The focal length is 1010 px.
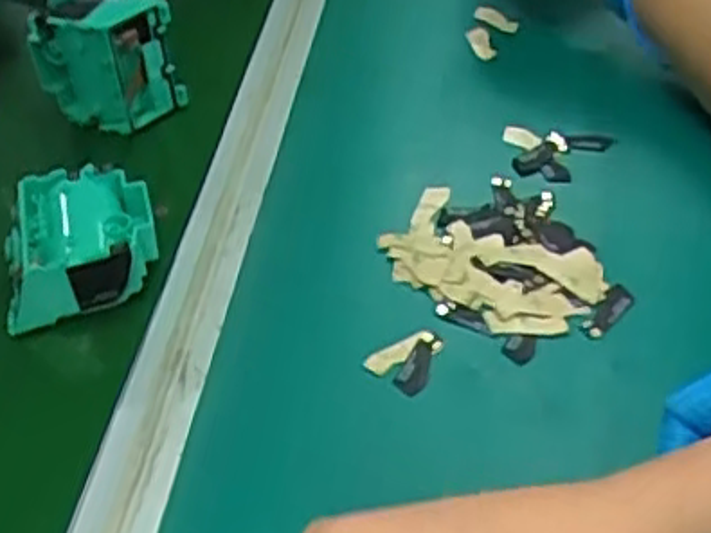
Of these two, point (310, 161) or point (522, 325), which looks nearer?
point (522, 325)

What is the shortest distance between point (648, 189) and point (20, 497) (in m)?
0.342

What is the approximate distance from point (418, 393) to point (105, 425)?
145mm

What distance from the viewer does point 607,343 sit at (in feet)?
1.522

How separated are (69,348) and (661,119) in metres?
0.334

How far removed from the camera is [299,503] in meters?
0.410

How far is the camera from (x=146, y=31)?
57.0cm

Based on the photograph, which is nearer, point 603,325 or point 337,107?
point 603,325

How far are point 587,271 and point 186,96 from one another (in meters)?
0.261

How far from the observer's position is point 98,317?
1.639ft

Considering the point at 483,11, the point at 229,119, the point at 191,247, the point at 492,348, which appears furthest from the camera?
the point at 483,11

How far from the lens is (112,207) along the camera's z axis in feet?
1.653

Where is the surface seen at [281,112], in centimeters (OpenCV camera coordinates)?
(-4.4, -9.1, 59.6)

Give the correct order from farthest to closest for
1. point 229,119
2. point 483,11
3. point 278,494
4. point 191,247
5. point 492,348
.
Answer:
point 483,11, point 229,119, point 191,247, point 492,348, point 278,494

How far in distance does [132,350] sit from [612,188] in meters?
0.259

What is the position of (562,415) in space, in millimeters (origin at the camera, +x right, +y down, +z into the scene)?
(90, 64, 438)

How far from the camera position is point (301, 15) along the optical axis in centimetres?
65.7

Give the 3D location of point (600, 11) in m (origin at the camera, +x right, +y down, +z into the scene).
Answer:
(0.142, -0.148, 0.589)

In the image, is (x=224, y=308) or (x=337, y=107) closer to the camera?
(x=224, y=308)

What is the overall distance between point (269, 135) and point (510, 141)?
0.136m

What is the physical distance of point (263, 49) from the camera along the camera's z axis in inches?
24.69

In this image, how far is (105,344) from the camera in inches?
19.32

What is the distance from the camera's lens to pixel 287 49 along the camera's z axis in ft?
2.100
